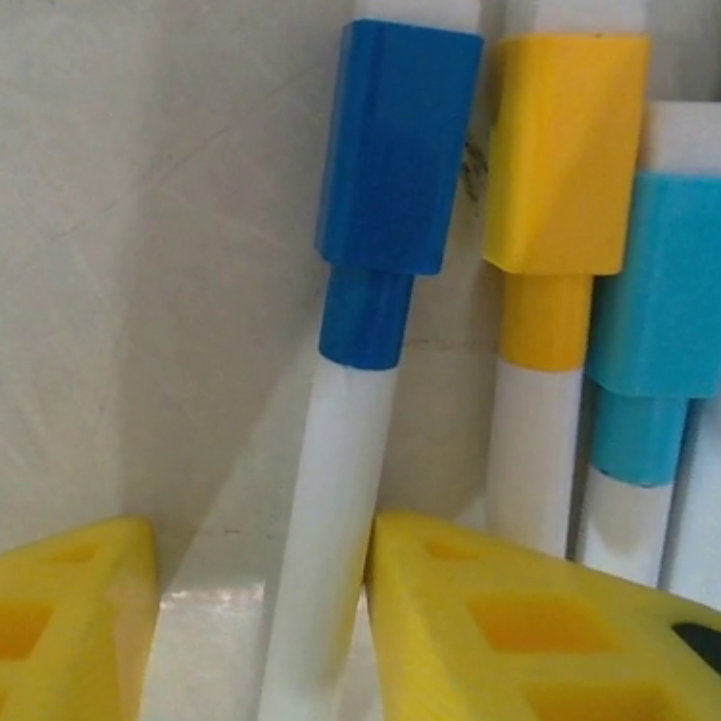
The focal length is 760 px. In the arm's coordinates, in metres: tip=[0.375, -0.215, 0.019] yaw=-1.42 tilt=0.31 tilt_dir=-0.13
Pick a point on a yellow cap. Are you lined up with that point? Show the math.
Yellow cap: pixel (566, 149)
Going straight down, the gripper lands at: (258, 551)
Error right in the picture ≈ 0.029 m
Error up in the picture ≈ 0.049 m
Picture right, in the arm's axes = (cos(yaw), sin(yaw)) = (cos(-1.42), sin(-1.42)) = (0.150, -0.989)
Picture up, in the arm's axes = (-sin(yaw), cos(yaw)) = (0.989, 0.150)
Move = error right * picture right + error up * picture up = 0.029 * (0.150, -0.989) + 0.049 * (0.989, 0.150) = (0.053, -0.021) m
New position = tip + move = (0.375, -0.215) + (0.053, -0.021) = (0.428, -0.236) m
Length of the move = sqrt(0.053^2 + (-0.021)^2) = 0.057 m
Lined up (within 0.02 m)? 0.057 >= 0.02, so no
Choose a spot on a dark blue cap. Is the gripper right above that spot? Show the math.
Dark blue cap: pixel (398, 149)
Going straight down, the gripper lands at: (258, 551)
Error right in the picture ≈ 0.011 m
Error up in the picture ≈ 0.049 m
Picture right, in the arm's axes = (cos(yaw), sin(yaw)) = (cos(-1.42), sin(-1.42)) = (0.150, -0.989)
Picture up, in the arm's axes = (-sin(yaw), cos(yaw)) = (0.989, 0.150)
Move = error right * picture right + error up * picture up = 0.011 * (0.150, -0.989) + 0.049 * (0.989, 0.150) = (0.050, -0.004) m
New position = tip + move = (0.375, -0.215) + (0.050, -0.004) = (0.425, -0.219) m
Length of the move = sqrt(0.050^2 + (-0.004)^2) = 0.050 m
Lined up (within 0.02 m)? 0.050 >= 0.02, so no
